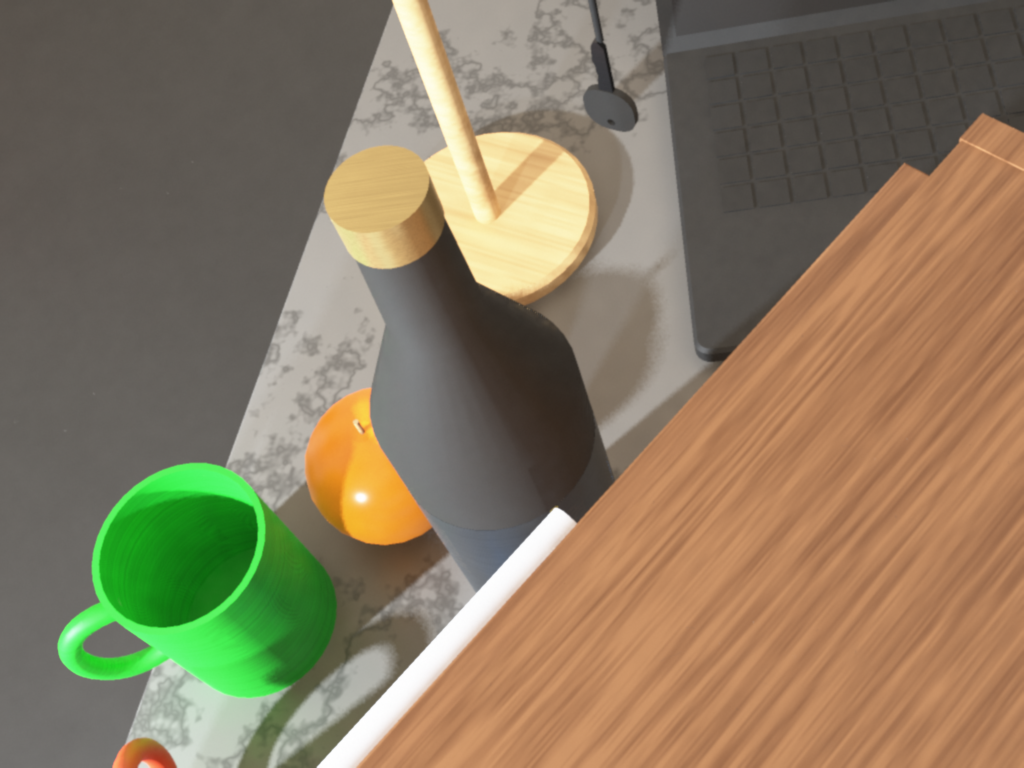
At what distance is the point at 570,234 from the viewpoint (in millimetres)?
683

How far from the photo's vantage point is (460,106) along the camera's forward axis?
0.62 meters

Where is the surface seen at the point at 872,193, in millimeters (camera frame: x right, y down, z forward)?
(188, -99, 658)

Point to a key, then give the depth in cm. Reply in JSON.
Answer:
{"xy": [608, 98], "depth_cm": 55.6}

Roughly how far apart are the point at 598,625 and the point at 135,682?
1216mm

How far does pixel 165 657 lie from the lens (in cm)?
59.8

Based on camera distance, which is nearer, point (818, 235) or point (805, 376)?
point (805, 376)

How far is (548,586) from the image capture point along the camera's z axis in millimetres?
282

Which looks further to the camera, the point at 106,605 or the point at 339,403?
the point at 339,403

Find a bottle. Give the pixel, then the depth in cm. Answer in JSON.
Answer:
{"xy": [463, 374], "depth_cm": 39.7}

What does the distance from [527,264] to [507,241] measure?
2.0cm

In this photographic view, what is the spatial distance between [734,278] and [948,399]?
38.3cm

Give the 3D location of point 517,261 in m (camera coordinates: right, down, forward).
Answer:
(0.003, -0.066, 0.681)

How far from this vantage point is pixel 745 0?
2.340 feet

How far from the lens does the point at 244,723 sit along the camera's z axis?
59.9cm

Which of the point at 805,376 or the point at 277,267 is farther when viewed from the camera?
the point at 277,267

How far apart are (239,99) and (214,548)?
1271mm

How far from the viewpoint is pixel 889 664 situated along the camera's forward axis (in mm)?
247

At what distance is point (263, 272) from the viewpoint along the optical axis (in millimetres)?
1613
